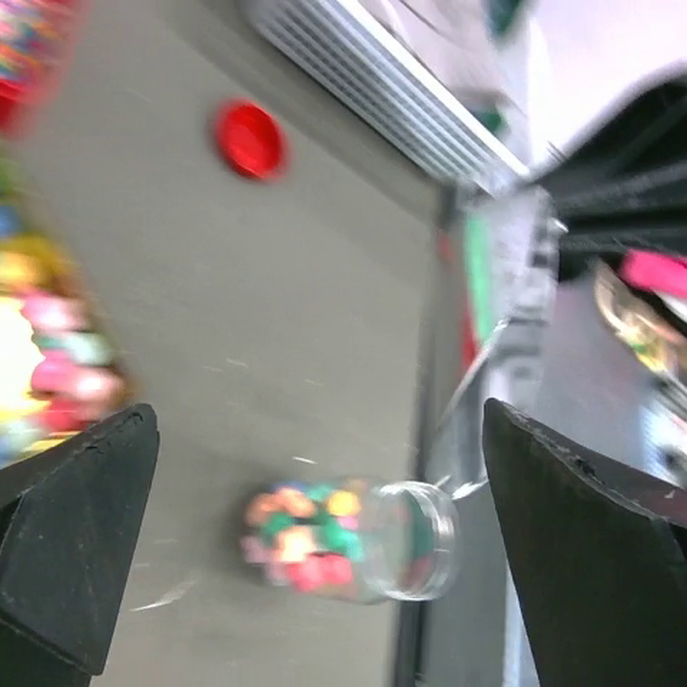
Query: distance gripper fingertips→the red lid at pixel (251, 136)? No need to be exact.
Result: The gap is 0.37 m.
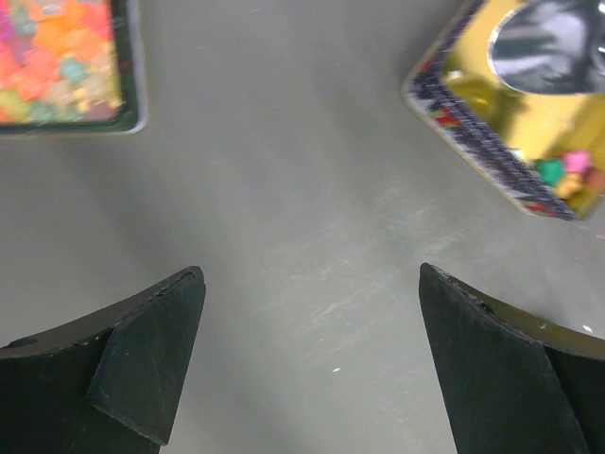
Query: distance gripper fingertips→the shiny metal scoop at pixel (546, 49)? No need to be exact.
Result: The gap is 0.27 m.
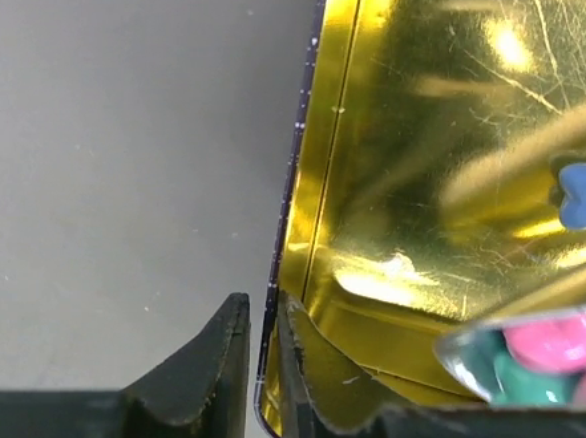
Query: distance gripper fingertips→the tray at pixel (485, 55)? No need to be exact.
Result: The gap is 0.09 m.
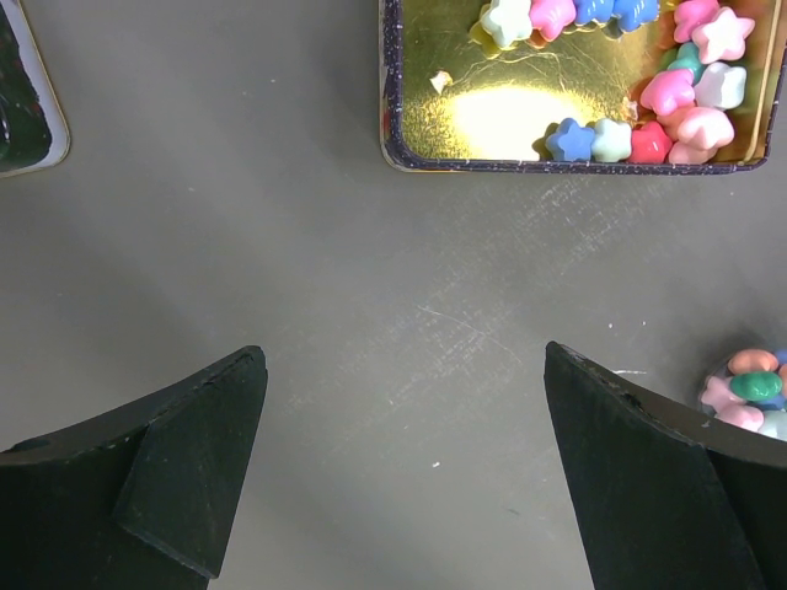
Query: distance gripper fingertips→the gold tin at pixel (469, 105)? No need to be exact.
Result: The gap is 0.15 m.
